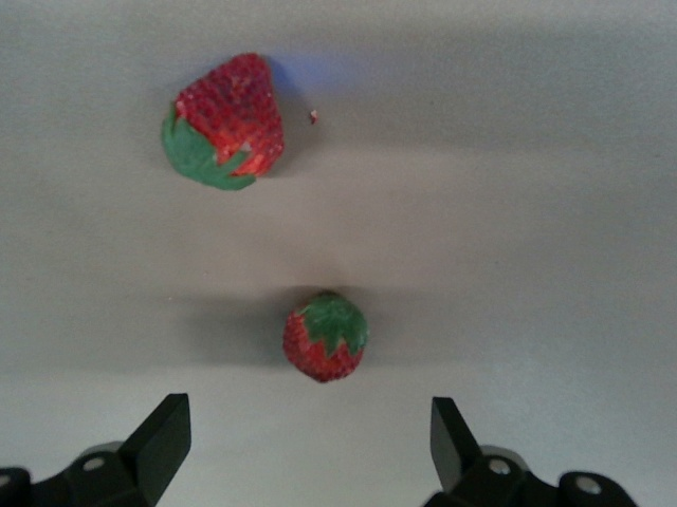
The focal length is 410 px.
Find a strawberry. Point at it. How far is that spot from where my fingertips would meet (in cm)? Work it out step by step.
Where the fingertips would meet: at (314, 403), depth ~ 16.4 cm
Strawberry: at (222, 127), depth ~ 10.4 cm
Ahead = object depth - fingertip depth = 10.4 - 16.4 = -6.0 cm
Right of the fingertips ~ -1.9 cm
Down from the fingertips ~ -9.3 cm
Total distance = sqrt(ahead**2 + right**2 + down**2) = sqrt((-6.0)**2 + (-1.9)**2 + (-9.3)**2) = 11.2 cm
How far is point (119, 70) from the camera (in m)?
0.121
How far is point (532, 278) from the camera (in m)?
0.165
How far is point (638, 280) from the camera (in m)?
0.167
